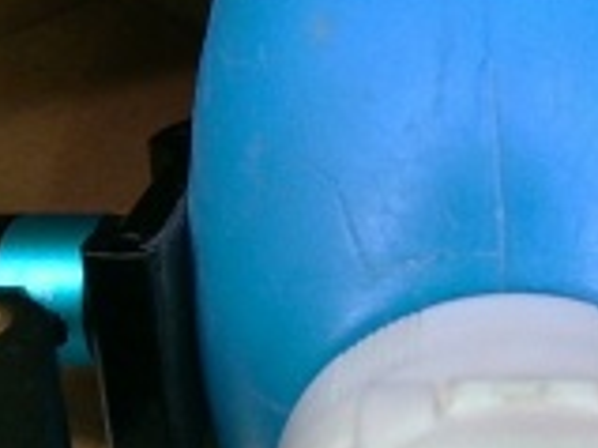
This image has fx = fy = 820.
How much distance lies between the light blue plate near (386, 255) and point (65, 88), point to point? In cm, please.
Light blue plate not visible.
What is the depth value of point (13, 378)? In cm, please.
About 7.0 cm.
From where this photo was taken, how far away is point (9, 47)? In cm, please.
About 15.8 cm.
